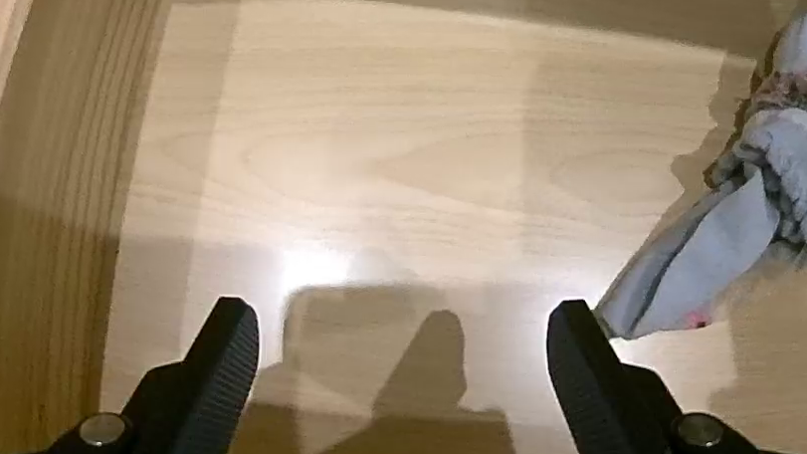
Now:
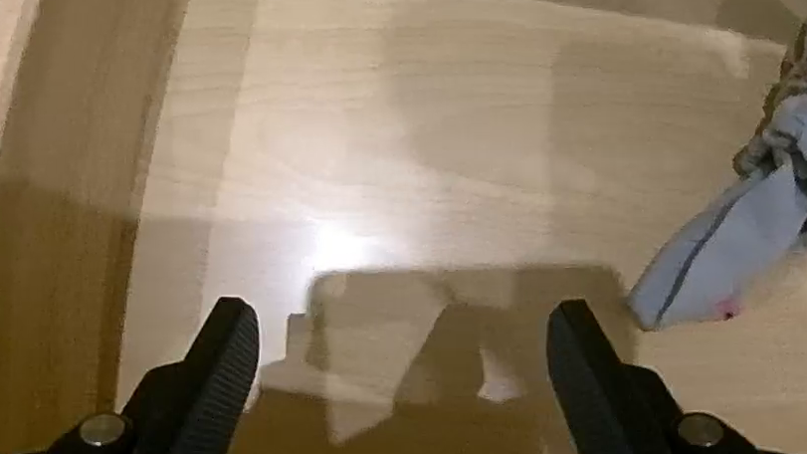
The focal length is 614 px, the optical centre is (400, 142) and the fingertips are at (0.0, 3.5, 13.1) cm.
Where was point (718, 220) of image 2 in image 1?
[689, 233]
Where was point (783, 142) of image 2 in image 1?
[753, 156]
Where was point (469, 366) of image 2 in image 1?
[448, 377]
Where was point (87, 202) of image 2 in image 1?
[70, 218]
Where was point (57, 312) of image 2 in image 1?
[42, 327]
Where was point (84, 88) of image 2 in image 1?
[69, 108]
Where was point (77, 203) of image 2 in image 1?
[61, 219]
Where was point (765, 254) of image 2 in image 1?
[735, 265]
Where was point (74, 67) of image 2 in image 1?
[60, 88]
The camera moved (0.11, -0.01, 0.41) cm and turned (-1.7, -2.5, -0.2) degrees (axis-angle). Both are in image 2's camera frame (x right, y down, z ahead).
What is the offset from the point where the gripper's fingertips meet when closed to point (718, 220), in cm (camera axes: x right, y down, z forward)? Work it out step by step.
Match in image 1: (689, 233)
Lens distortion: too large to triangulate
Estimated depth ≈ 16.2 cm
Right of the camera ≈ 9.4 cm
Down from the camera ≈ 2.3 cm
From the fingertips = (right, down, depth) − fingertips = (9.4, 2.3, 16.2) − (0.0, 3.5, 13.1) = (9.4, -1.2, 3.1) cm
Between the fingers? no
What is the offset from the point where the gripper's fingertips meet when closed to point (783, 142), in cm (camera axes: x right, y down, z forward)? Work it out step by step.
Match in image 1: (753, 156)
Lens distortion: too large to triangulate
Estimated depth ≈ 15.4 cm
Right of the camera ≈ 11.2 cm
Down from the camera ≈ 0.0 cm
From the fingertips = (right, down, depth) − fingertips = (11.2, 0.0, 15.4) − (0.0, 3.5, 13.1) = (11.2, -3.5, 2.3) cm
Between the fingers? no
